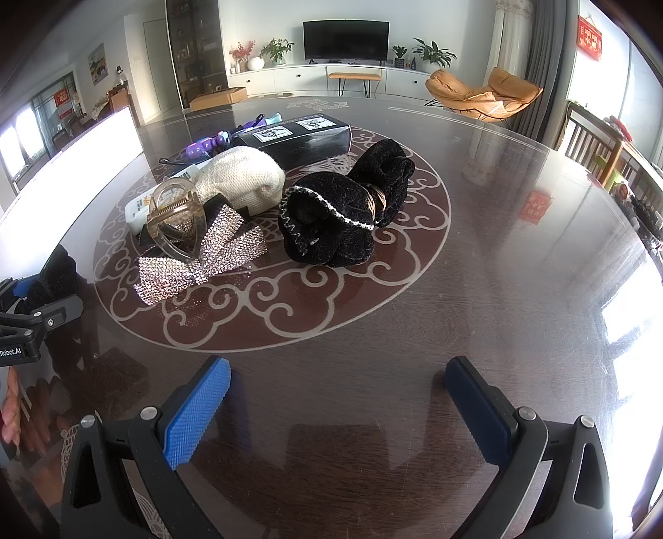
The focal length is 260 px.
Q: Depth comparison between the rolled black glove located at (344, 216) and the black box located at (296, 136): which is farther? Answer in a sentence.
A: Between the rolled black glove located at (344, 216) and the black box located at (296, 136), the one lying at greater depth is the black box.
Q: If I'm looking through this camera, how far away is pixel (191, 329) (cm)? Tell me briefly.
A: The picture puts pixel (191, 329) at a depth of 13.0 cm.
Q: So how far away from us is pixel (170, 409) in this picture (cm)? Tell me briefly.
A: The camera sees pixel (170, 409) at a depth of 6.5 cm.
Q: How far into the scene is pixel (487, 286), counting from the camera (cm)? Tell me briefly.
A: Pixel (487, 286) is at a depth of 14.7 cm.
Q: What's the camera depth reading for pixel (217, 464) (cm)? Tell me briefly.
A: Looking through the camera, pixel (217, 464) is about 8.9 cm away.
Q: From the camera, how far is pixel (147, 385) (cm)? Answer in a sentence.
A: From where the picture was taken, pixel (147, 385) is about 10.8 cm away.
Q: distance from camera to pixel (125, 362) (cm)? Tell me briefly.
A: The camera is separated from pixel (125, 362) by 11.4 cm.
